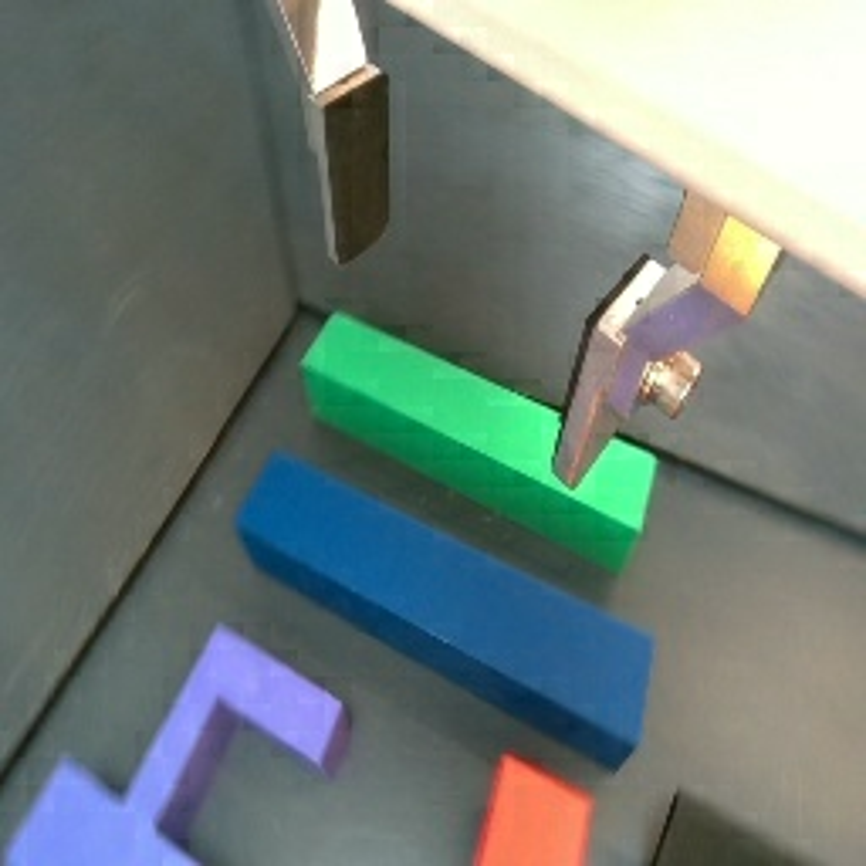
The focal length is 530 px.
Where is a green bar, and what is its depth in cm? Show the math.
Pixel: (451, 424)
Opposite edges: (303, 362), (644, 518)
Span in pixels = √((644 − 303)² + (518 − 362)²) = 375 px
True span ≈ 19.8 cm
Distance from the camera = focal length × true span ÷ span in pixels = 530 × 19.8 ÷ 375 = 28.0 cm
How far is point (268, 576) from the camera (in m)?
0.291
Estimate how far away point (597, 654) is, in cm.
22.8
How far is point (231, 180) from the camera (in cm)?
35.3
